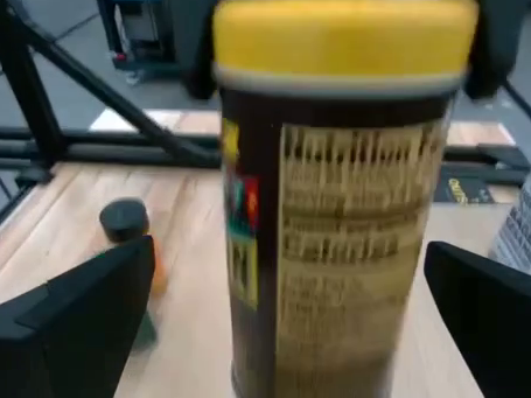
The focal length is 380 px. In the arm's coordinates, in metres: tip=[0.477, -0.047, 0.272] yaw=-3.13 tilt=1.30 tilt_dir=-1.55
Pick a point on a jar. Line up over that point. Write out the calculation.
Jar: pixel (341, 188)
Going straight down, the gripper lands: below the picture
Error right in the picture ≈ 0.006 m
Error up in the picture ≈ -0.024 m (measured parallel to the ground, though from here the point appears above the landing spot)
Picture right, in the arm's axes = (cos(yaw), sin(yaw)) = (cos(-3.13), sin(-3.13)) = (-1.000, -0.012)
Picture up, in the arm's axes = (-sin(yaw), cos(yaw)) = (0.012, -1.000)
Move = error right * picture right + error up * picture up = 0.006 * (-1.000, -0.012) + (-0.024) * (0.012, -1.000) = (-0.006, 0.024) m
Target = tip + move = (0.477, -0.047) + (-0.006, 0.024) = (0.471, -0.023) m
Length of the move = sqrt((-0.006)^2 + 0.024^2) = 0.025 m
Lined up before moving (within 0.02 m)? 0.025 >= 0.02, so no
